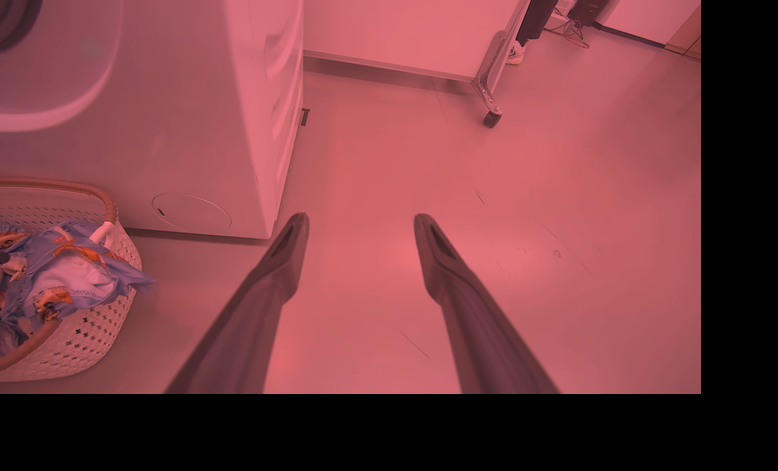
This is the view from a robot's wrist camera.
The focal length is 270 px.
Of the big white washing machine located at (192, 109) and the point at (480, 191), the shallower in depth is the big white washing machine located at (192, 109).
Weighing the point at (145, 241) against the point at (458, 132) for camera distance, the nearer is the point at (145, 241).
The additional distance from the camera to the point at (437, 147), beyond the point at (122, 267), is 18.9 inches.
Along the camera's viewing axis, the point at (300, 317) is 15.8 inches out.
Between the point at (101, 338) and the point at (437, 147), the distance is 29.9 inches.
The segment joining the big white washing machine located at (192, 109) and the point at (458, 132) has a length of 28.7 inches.
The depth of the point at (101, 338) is 12.0 inches.
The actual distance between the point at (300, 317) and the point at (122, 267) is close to 9.1 inches.
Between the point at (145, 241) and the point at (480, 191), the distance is 27.1 inches.
